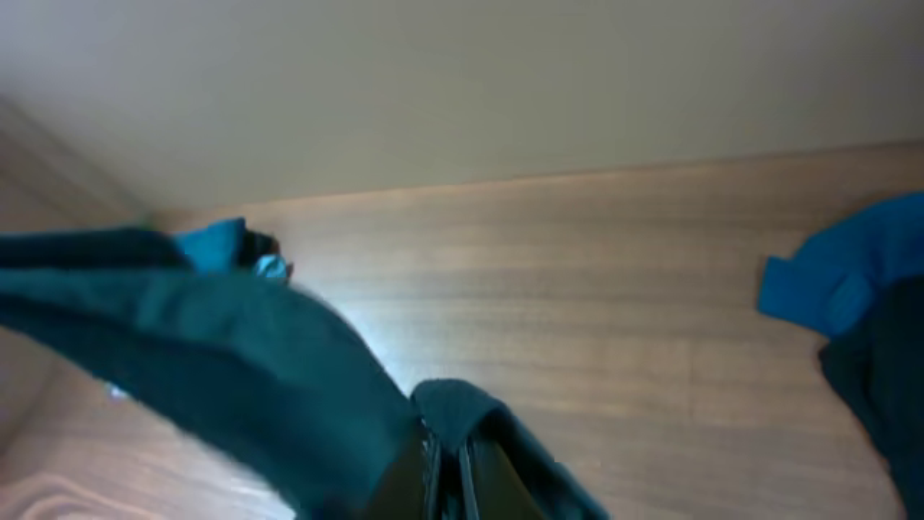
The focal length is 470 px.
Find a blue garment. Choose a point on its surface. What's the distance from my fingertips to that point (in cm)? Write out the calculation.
Where the fingertips would meet: at (456, 430), depth ≈ 9.5 cm
Blue garment: at (823, 286), depth ≈ 54.7 cm
Forward = object depth − fingertip depth = 54.7 − 9.5 = 45.2 cm
Right of the fingertips ≈ 43.2 cm
Down from the fingertips ≈ -0.2 cm
Distance = √(forward² + right² + down²) = √(45.2² + 43.2² + (-0.2)²) = 62.5 cm
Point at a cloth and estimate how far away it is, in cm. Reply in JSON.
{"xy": [874, 358], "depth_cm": 47.9}
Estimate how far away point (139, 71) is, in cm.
68.0
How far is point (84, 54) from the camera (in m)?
0.66
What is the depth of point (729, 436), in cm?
50.2
